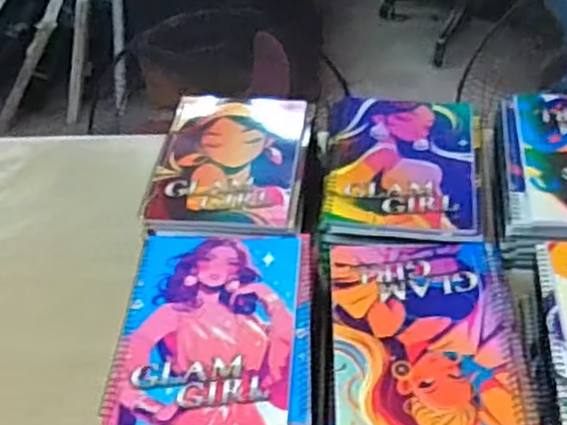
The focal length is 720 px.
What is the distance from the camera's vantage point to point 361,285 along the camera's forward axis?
2.171 ft

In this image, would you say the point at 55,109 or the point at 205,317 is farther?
the point at 55,109

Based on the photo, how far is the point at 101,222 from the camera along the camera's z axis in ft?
2.87

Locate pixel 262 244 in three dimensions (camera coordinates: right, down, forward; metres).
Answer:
(-0.021, 0.032, 0.705)

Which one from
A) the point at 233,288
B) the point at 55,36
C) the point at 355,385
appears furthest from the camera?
the point at 55,36

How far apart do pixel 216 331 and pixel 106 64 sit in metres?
2.18

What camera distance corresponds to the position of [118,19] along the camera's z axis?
100.05 inches

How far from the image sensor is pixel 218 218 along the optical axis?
73.6 centimetres

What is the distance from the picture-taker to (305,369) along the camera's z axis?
603mm

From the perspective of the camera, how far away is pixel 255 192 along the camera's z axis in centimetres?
75.7

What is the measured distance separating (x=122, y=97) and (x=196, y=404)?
2285 mm

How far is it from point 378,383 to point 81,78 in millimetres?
2292

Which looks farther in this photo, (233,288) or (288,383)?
(233,288)

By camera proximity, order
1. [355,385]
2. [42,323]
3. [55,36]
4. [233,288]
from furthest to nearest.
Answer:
1. [55,36]
2. [42,323]
3. [233,288]
4. [355,385]

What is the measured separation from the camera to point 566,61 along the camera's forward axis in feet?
4.24

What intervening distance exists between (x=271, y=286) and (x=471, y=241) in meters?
0.20

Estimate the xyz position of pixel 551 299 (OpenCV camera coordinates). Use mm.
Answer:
(238, 78, 637)

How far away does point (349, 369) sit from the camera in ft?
1.97

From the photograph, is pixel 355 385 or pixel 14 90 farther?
pixel 14 90

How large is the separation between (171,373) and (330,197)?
0.25m

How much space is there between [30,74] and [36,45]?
112mm

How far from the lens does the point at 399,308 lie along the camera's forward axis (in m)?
0.64

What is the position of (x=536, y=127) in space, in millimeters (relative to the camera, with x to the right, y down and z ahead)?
(282, -95, 800)
